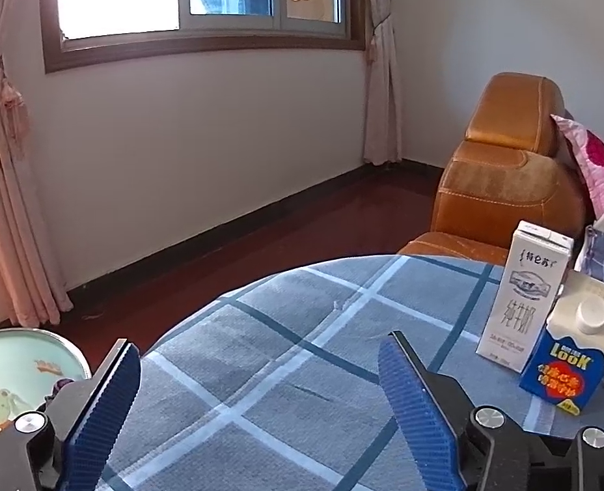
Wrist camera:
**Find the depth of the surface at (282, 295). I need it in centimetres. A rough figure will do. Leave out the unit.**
43

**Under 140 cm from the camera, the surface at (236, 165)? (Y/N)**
N

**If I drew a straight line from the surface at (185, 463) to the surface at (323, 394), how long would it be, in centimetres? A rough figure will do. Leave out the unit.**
13

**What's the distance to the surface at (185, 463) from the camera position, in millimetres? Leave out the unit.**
246

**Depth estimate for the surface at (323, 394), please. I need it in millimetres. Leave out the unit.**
319

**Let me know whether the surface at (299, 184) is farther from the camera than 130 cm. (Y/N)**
Y

